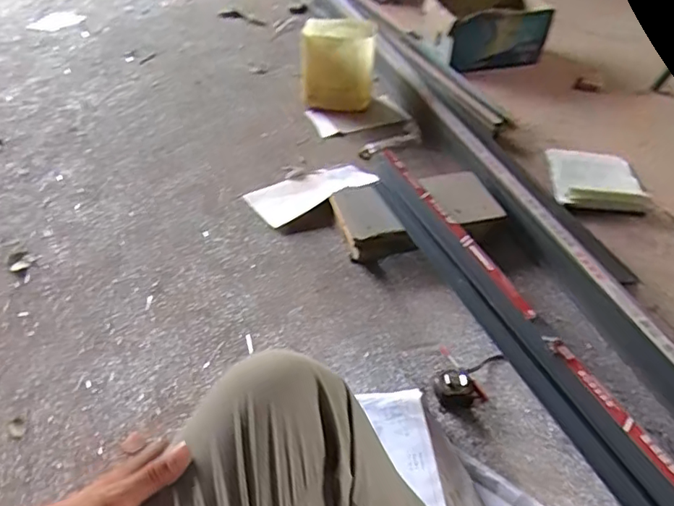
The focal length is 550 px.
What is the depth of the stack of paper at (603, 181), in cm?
142.3
